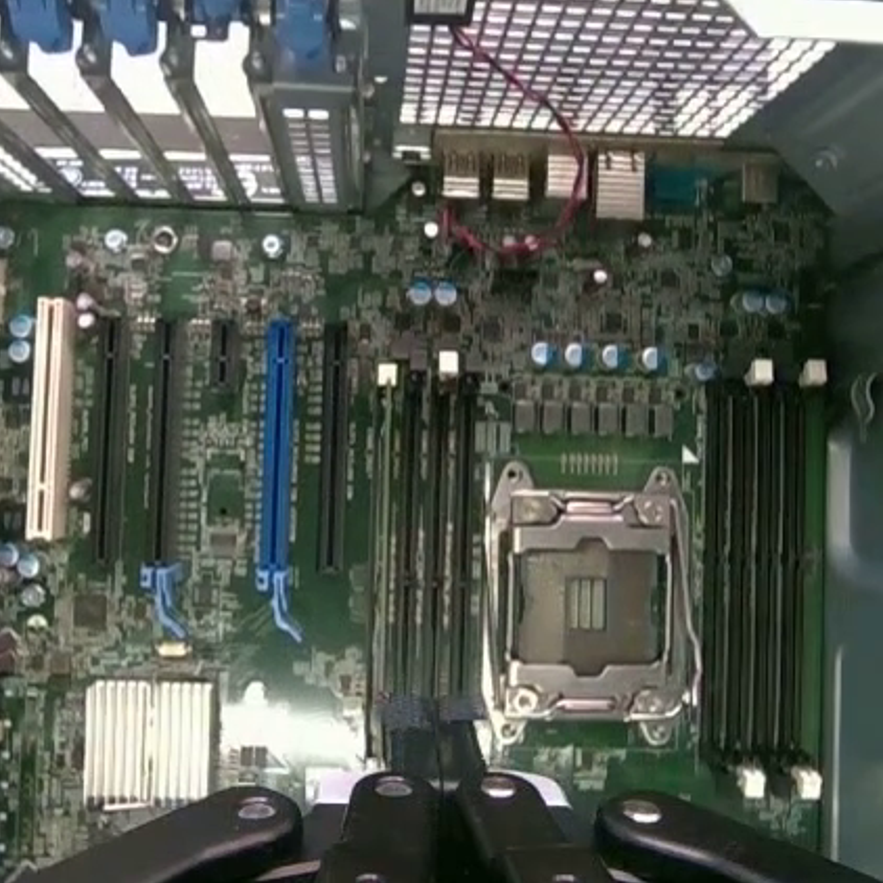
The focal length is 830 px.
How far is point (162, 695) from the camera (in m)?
0.296
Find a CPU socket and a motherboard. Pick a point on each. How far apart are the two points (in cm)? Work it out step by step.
CPU socket: at (591, 641), depth ≈ 30.5 cm
Motherboard: at (317, 473), depth ≈ 30.7 cm
Offset across the image ≈ 11.9 cm
Depth offset = 30.7 − 30.5 = 0.2 cm
Distance = √(offset across the image² + depth offset²) = √(11.9² + 0.2²) = 11.9 cm
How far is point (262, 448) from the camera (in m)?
0.307
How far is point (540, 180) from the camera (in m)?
0.300
